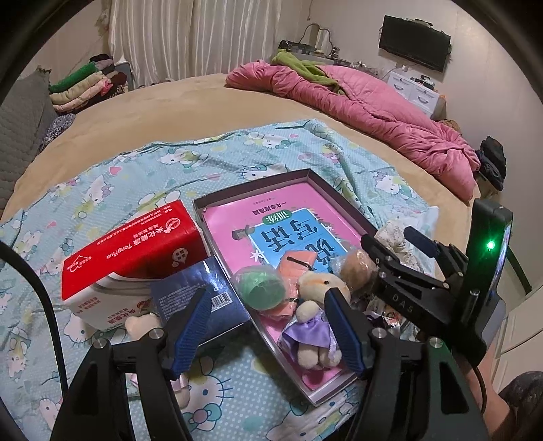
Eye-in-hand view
What's the z-distance of the pink quilt near (373, 111) from the camera, in centimeters? Tell me briefly.
Roughly 61.7cm from the viewpoint.

distance from camera to the shallow box near (306, 174), in centimeters? Tell me briefly.
About 37.8cm.

What's the distance to the purple dress near (315, 321) from the camera position, in centimeters? Tell me briefly.
I'd say 17.2cm.

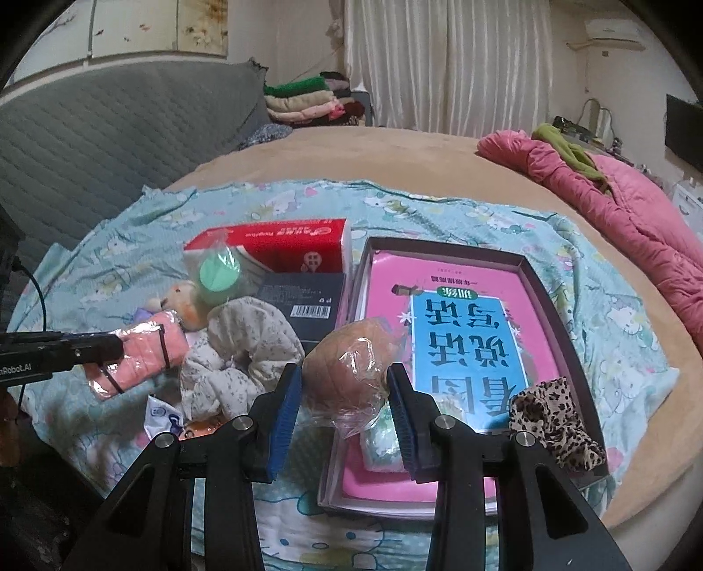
What's the z-distance of the dark open box near (551, 318) from the camera, in centimeters? Tell me briefly.
Roughly 24.2cm from the viewpoint.

distance from camera to the point at (185, 405), in centimeters? Tell me briefly.
About 15.5cm.

What's the distance to the leopard scrunchie near (553, 421) from the camera position, in centimeters? Tell me briefly.
I'd say 15.3cm.

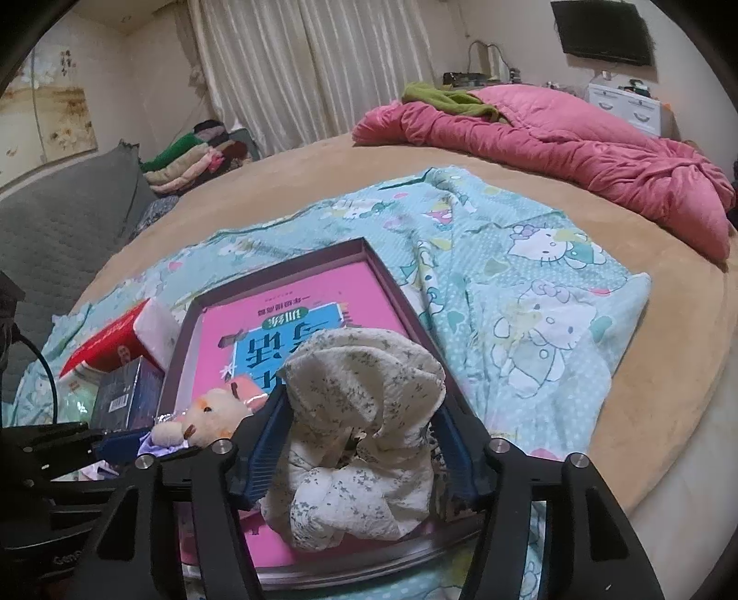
What's the z-distance of the point at (327, 262) from the camera, in centimeters? Tell me briefly.
Roughly 32.6cm from the viewpoint.

distance from camera to the pink quilt near (554, 143), in centimeters? Tell me briefly.
About 40.7cm.

What's the distance to the teal cartoon-print sheet near (531, 277) from the camera position, in centimeters? Tell me briefly.
I'd say 24.8cm.

